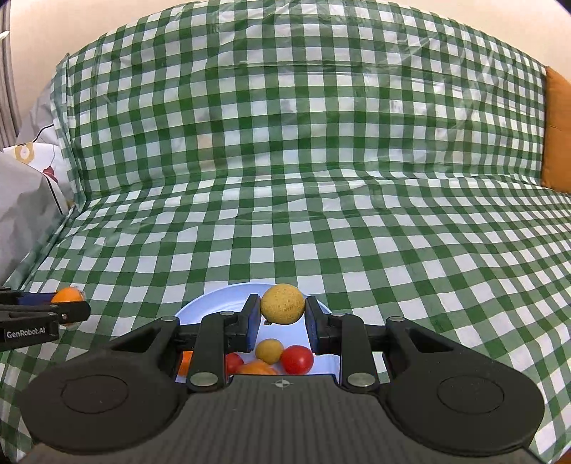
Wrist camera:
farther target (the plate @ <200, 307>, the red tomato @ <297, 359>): The plate.
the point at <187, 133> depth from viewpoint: 528 mm.
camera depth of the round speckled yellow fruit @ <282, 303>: 129 mm.
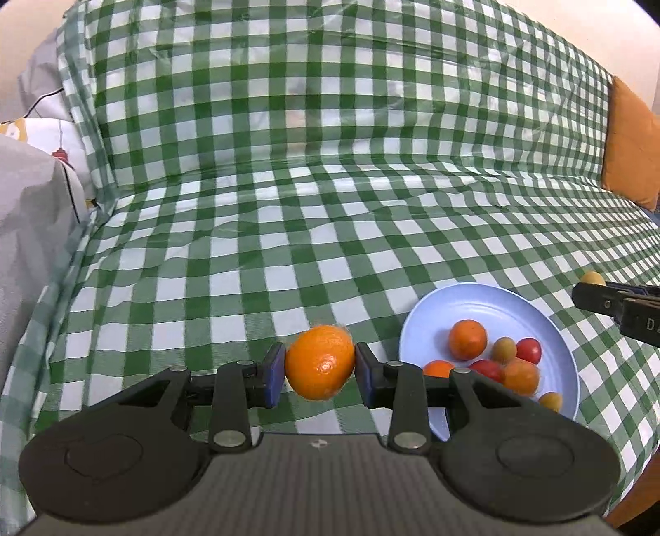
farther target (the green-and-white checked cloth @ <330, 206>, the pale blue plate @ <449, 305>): The green-and-white checked cloth.
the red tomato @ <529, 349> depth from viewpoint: 245 mm.
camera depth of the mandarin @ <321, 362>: 129 mm.
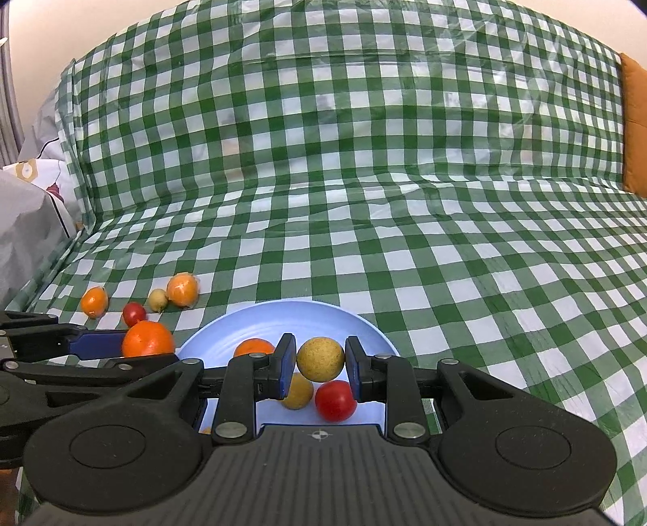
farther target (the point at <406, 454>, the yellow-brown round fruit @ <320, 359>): The yellow-brown round fruit @ <320, 359>.
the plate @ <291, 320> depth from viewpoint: 285 mm.
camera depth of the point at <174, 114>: 471 mm.
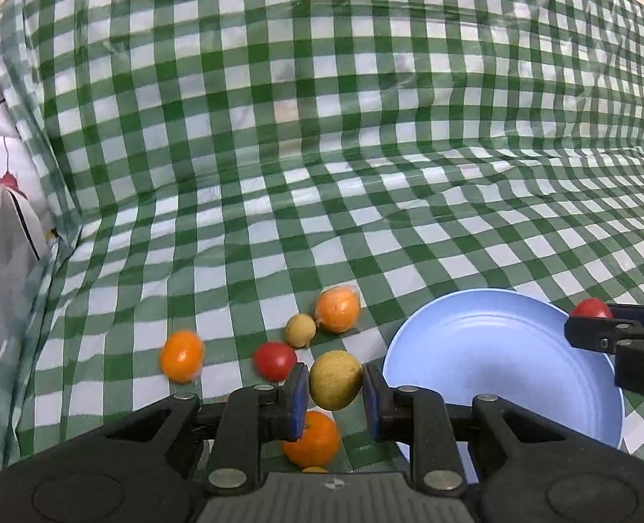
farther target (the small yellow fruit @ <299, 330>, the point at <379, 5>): The point at <379, 5>.
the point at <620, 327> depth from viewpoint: 129 mm.
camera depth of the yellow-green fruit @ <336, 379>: 139 mm.
